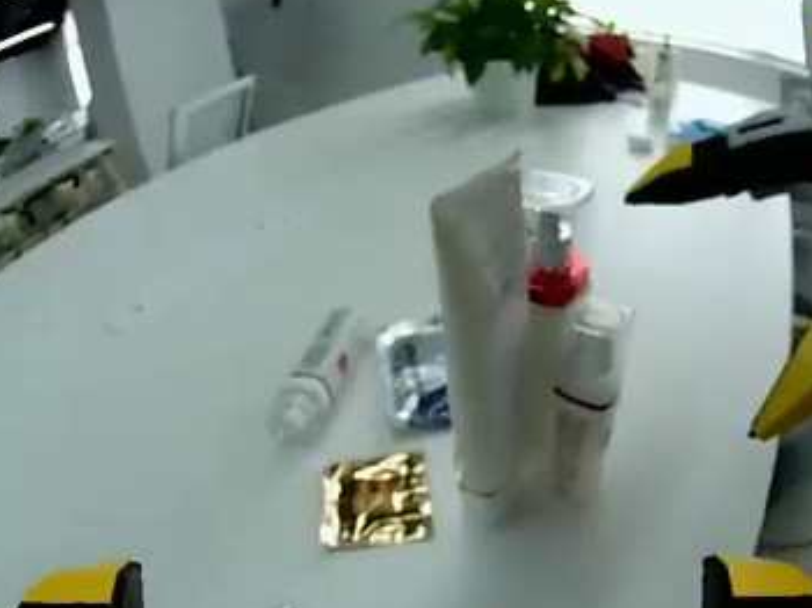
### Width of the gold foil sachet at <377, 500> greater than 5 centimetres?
Yes

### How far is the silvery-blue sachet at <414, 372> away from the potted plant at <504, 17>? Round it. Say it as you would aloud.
Eighty-four centimetres

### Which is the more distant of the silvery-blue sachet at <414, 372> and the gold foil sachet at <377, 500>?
The silvery-blue sachet

